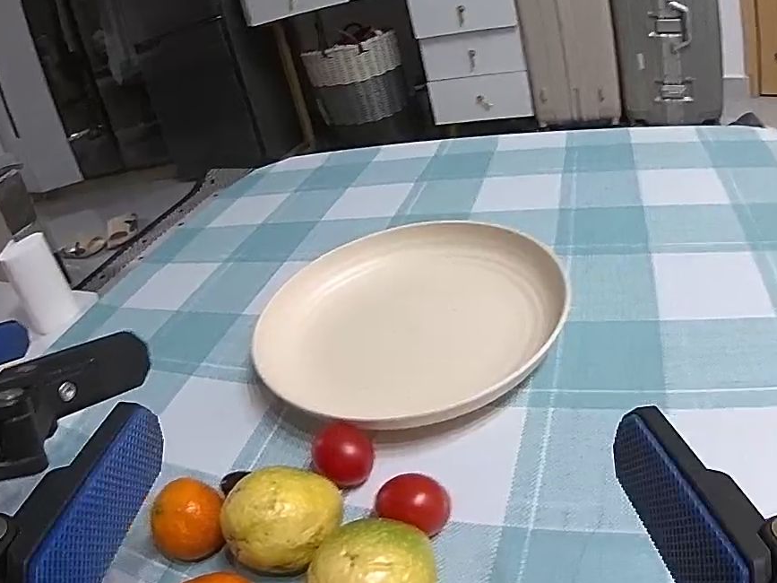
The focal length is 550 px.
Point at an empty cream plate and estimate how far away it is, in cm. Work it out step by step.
Location: (412, 326)
Opposite edges: (252, 366), (569, 287)
Size in the image = √((569 − 252)² + (366 − 287)²) = 327 px
Real size ≈ 19.6 cm
Depth = focal length × real size / size in the image = 550 × 19.6 / 327 = 33.0 cm
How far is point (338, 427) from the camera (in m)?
0.260
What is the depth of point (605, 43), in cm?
155.7
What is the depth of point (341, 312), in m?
0.388
